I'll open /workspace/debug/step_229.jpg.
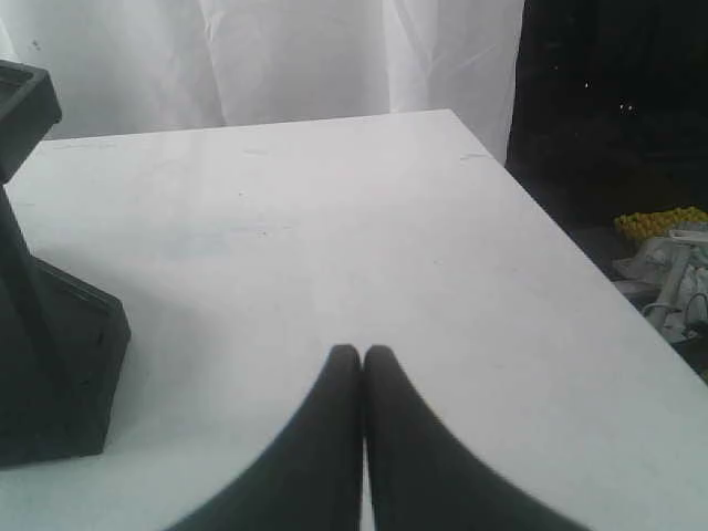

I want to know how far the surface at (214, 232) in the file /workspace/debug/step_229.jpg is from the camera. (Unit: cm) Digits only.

48.5

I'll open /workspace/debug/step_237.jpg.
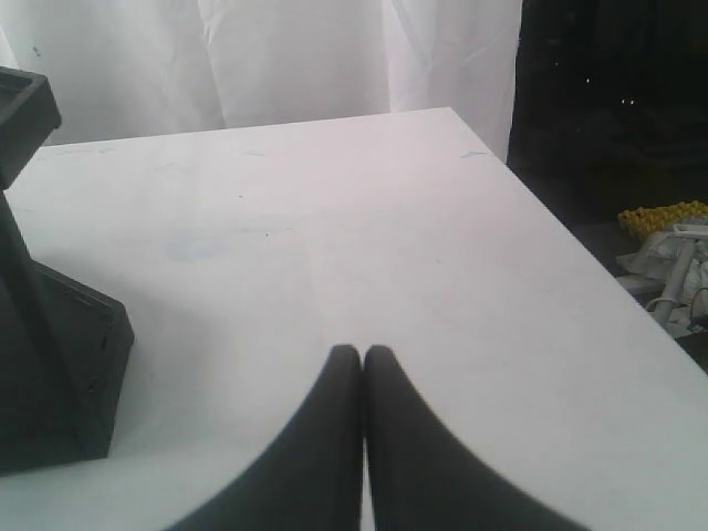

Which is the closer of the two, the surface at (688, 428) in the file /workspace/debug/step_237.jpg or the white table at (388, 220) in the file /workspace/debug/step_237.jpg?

surface at (688, 428) in the file /workspace/debug/step_237.jpg

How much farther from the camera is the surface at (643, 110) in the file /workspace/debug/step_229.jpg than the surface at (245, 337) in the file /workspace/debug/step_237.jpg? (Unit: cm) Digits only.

125.1

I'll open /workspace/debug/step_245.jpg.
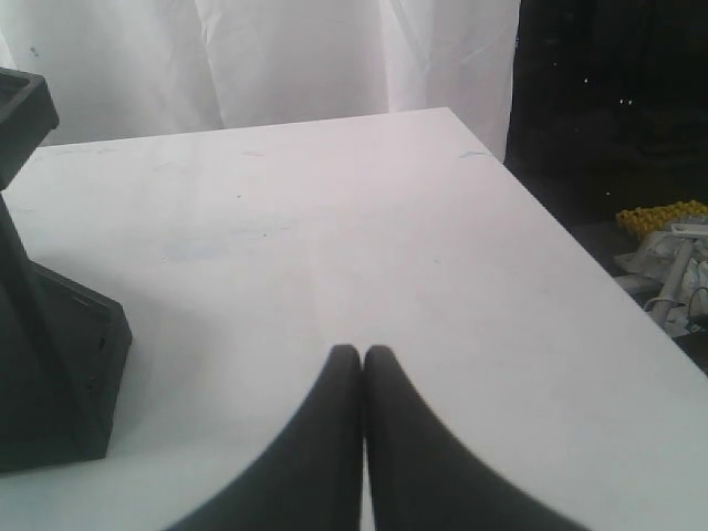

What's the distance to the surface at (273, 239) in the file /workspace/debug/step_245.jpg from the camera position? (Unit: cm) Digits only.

47.3

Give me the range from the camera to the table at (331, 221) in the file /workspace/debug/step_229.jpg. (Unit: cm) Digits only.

49.5

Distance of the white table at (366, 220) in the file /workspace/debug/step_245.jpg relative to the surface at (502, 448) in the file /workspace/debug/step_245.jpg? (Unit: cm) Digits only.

25.2

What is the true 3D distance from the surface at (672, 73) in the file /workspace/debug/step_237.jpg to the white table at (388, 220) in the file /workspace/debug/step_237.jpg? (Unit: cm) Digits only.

146.4

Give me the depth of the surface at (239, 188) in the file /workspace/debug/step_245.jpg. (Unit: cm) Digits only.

56.2

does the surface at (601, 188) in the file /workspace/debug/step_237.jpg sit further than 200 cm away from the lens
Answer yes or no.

no

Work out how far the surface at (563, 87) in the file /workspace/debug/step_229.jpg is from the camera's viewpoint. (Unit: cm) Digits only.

160.5

